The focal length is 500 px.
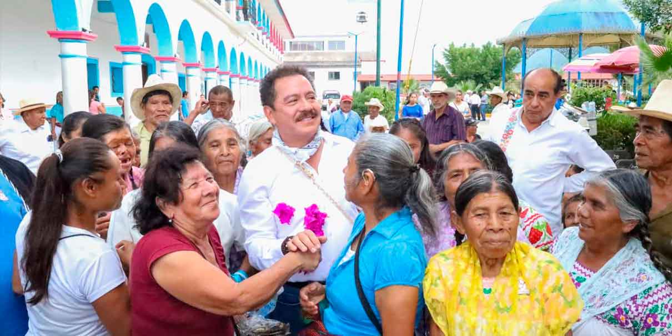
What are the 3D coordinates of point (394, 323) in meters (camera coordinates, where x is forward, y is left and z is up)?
(1.76, -0.21, -0.55)

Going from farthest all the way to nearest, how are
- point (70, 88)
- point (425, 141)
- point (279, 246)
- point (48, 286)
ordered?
1. point (70, 88)
2. point (425, 141)
3. point (279, 246)
4. point (48, 286)

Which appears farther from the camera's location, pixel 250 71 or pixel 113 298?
pixel 250 71

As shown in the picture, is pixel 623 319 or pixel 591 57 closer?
pixel 623 319

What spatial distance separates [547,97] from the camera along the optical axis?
3.64 meters

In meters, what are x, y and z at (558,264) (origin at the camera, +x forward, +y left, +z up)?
(1.88, -0.83, -0.36)

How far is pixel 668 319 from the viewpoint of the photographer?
6.84 ft

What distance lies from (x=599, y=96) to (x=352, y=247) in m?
15.7

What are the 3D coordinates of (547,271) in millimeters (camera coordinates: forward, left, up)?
(1851, -779, -381)

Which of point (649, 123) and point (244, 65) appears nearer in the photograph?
point (649, 123)

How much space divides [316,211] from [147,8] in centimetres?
1011

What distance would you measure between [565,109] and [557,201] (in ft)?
27.0

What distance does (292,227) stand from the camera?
2348 millimetres

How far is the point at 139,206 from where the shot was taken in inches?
77.8

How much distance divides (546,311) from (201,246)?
137 centimetres

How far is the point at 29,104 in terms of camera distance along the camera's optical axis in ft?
23.3

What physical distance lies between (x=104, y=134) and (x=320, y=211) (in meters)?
1.46

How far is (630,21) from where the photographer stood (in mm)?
15195

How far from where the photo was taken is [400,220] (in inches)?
77.5

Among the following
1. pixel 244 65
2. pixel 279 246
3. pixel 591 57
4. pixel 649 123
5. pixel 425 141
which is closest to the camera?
pixel 279 246

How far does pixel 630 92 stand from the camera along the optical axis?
76.5 feet

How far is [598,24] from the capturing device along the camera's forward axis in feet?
48.5

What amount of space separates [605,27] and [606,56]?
1.51m
